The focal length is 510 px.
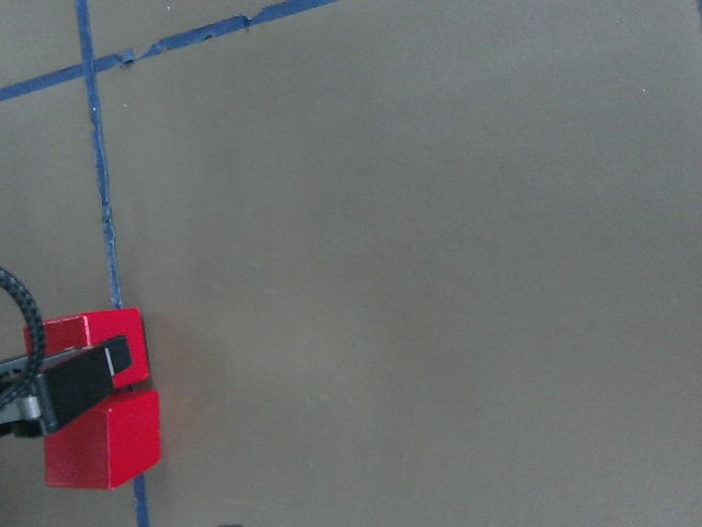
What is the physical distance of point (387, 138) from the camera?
0.320 meters

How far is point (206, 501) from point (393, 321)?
17.9cm

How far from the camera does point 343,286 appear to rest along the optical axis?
32.5 centimetres

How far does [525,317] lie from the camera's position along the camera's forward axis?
299mm

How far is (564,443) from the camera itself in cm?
29.2

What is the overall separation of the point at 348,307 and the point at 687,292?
193 millimetres

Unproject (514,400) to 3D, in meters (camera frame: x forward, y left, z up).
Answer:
(0.299, -0.096, -0.082)

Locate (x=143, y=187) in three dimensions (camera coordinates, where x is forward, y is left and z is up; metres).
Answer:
(0.362, 0.149, 0.053)

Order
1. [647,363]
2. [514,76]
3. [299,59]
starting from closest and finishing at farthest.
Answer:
[647,363] → [514,76] → [299,59]

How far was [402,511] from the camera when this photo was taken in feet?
1.028

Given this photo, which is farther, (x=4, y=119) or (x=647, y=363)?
(x=4, y=119)

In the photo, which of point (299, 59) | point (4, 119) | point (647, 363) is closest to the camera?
point (647, 363)

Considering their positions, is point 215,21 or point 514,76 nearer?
point 514,76

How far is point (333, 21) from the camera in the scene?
331mm

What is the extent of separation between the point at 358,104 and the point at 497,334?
6.60 inches

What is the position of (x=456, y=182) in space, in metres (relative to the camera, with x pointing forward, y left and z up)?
(0.310, -0.064, 0.048)

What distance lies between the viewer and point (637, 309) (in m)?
0.285

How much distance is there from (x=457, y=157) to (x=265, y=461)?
232 mm

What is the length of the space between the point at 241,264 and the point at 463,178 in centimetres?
15.5

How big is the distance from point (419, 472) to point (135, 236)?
9.87 inches

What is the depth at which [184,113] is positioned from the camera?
0.355 metres

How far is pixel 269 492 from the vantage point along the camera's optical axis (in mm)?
334
